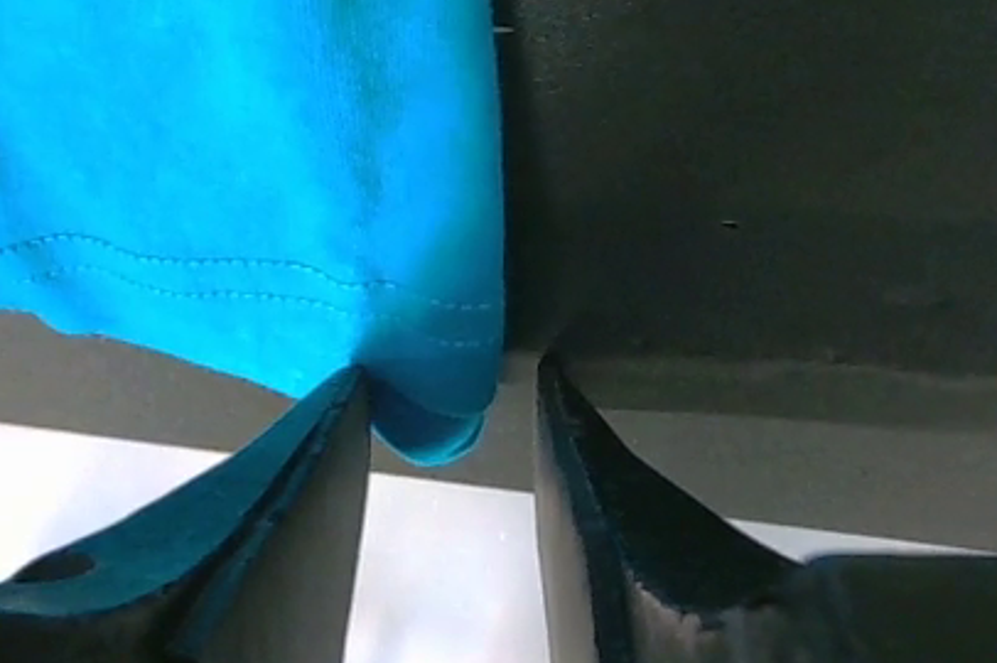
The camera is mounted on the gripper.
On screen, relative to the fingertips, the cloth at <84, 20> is higher.
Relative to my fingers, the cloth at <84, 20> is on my left.
